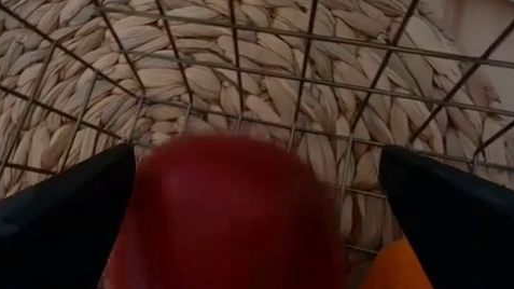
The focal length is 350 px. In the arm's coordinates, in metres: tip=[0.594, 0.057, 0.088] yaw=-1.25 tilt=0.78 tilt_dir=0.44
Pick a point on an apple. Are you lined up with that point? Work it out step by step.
Apple: pixel (225, 212)
Going straight down, the gripper lands at: (272, 199)
Offset right in the picture: about -0.010 m
Offset up in the picture: about -0.016 m
Picture right, in the arm's axes = (cos(yaw), sin(yaw)) = (cos(-1.25), sin(-1.25)) = (0.315, -0.949)
Picture up, in the arm's axes = (-sin(yaw), cos(yaw)) = (0.949, 0.315)
Move = offset right * picture right + offset up * picture up = -0.010 * (0.315, -0.949) + (-0.016) * (0.949, 0.315) = (-0.018, 0.004) m
Goal = tip + move = (0.594, 0.057) + (-0.018, 0.004) = (0.576, 0.061) m
Distance to move = sqrt((-0.018)^2 + 0.004^2) = 0.018 m
Lined up (within 0.02 m)? 0.018 < 0.02, so yes
